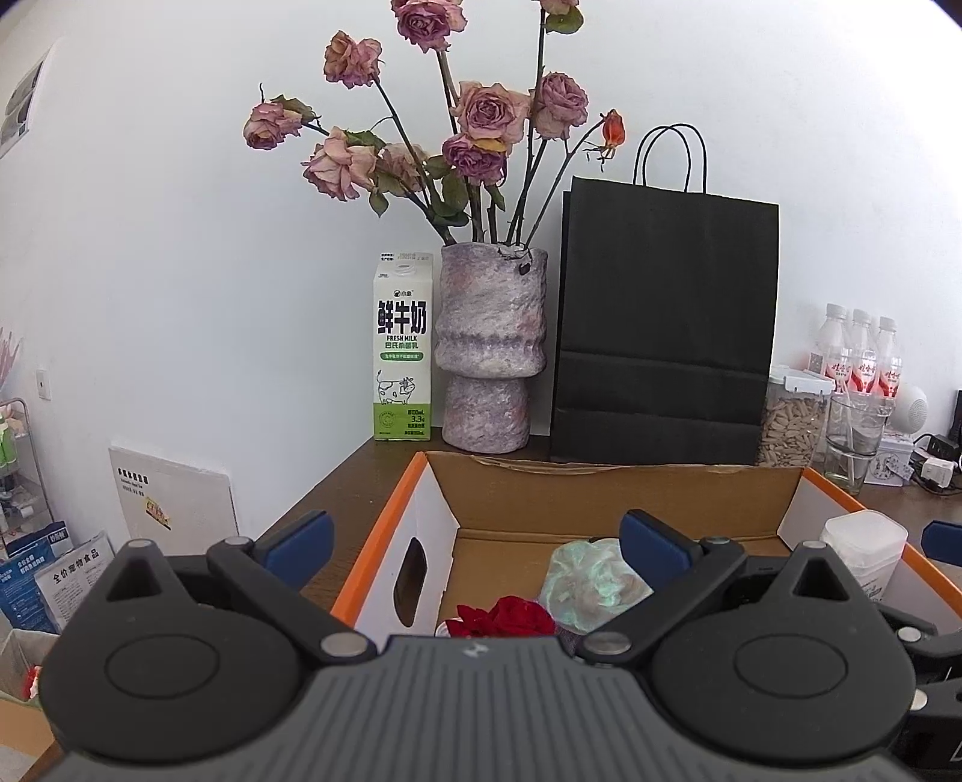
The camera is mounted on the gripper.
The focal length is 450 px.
> Planning a pinch grasp on the green-and-white milk carton at pixel x=403, y=349: how wide is it?
6.9 centimetres.
> The green-and-white milk carton at pixel x=403, y=349 — real length?
23.5 centimetres.
> I want to know how far the matte black paper bag at pixel x=665, y=330 is from the open cardboard box at pixel x=601, y=499.
23.2 centimetres.
> Which one is more in the foreground, the white board at pixel x=175, y=504 or the open cardboard box at pixel x=601, y=499?
The open cardboard box.
